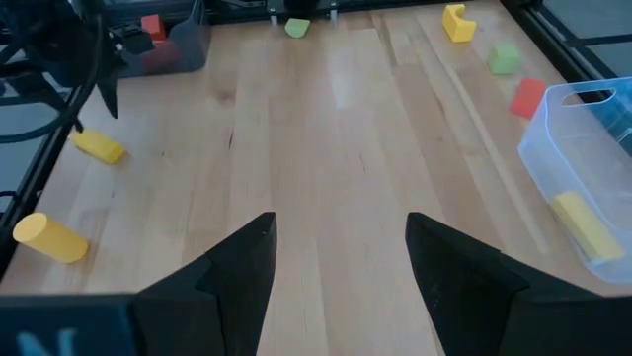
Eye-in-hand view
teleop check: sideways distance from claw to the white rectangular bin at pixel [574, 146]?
Right 312 mm
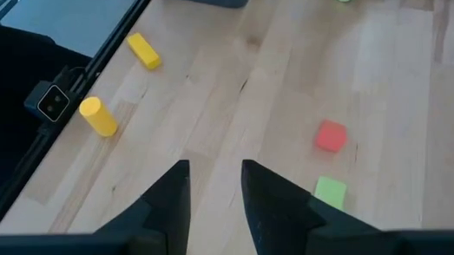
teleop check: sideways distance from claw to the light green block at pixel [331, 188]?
Right 149 mm
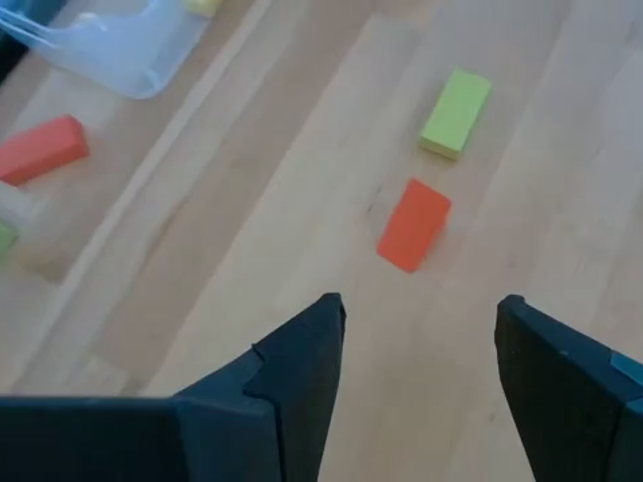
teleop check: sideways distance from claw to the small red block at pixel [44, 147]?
Left 251 mm
